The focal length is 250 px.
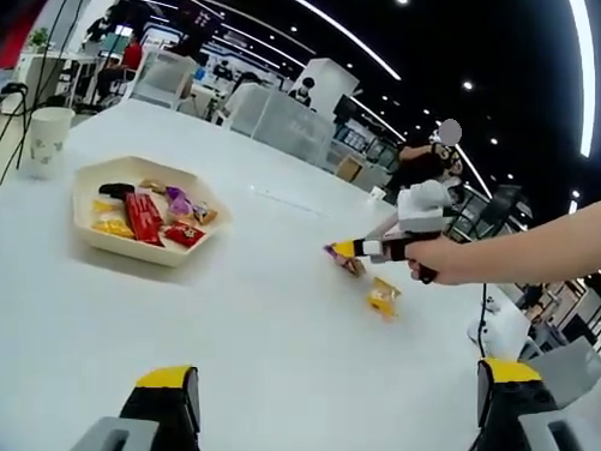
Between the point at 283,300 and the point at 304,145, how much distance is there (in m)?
1.096

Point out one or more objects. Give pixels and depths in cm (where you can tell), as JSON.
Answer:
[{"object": "yellow wrapped snack", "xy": [383, 299], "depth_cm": 36.2}, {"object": "person", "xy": [430, 168]}, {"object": "cream hexagonal tray", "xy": [97, 233]}, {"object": "paper cup", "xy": [49, 134]}]

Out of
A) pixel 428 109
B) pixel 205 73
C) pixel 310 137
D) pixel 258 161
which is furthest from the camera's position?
pixel 205 73

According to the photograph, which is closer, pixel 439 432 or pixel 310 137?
pixel 439 432

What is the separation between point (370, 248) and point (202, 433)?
12.93 inches

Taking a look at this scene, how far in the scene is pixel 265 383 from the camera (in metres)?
0.175

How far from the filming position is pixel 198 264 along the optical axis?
0.854 ft

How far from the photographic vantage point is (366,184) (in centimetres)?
463.5

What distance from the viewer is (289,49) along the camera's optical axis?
4.911m

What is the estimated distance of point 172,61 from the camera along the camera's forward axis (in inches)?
57.93

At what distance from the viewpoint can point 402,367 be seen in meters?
0.264

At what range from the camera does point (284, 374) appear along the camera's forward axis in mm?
191

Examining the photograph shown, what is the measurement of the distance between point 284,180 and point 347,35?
152.94 inches

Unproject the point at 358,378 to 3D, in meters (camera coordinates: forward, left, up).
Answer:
(0.222, -0.056, -0.157)

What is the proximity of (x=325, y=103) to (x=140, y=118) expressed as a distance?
4953mm

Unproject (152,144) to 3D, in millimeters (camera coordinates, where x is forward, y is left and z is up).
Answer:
(477, 334, 185)

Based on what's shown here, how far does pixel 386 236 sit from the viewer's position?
1.183 feet

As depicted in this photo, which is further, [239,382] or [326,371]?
[326,371]
